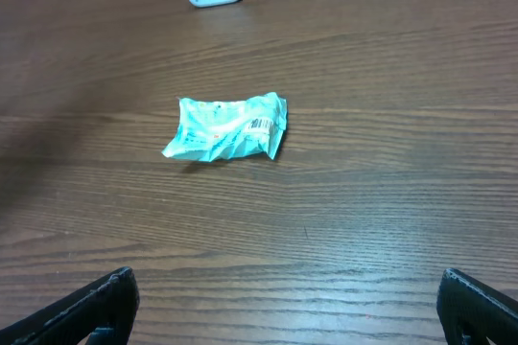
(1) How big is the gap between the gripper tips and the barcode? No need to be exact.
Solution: 22 cm
